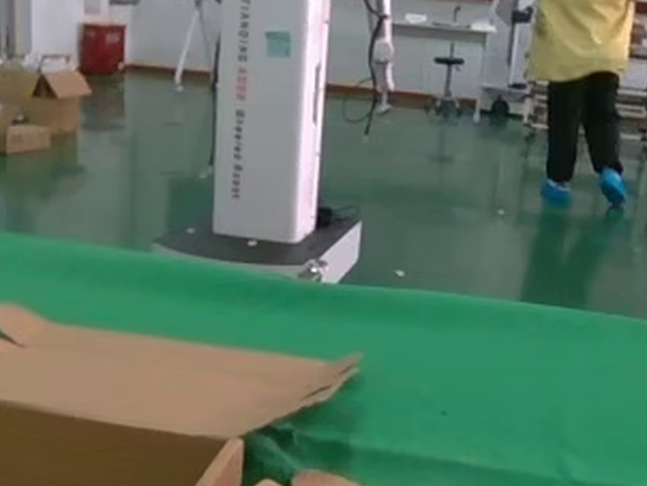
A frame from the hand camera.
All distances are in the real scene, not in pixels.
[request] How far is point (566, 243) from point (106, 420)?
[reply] 348.4 cm
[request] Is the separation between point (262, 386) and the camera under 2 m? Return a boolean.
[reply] true
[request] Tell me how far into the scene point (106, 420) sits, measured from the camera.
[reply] 48.0 cm
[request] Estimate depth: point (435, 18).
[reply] 674.1 cm
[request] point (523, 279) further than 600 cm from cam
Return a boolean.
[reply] false
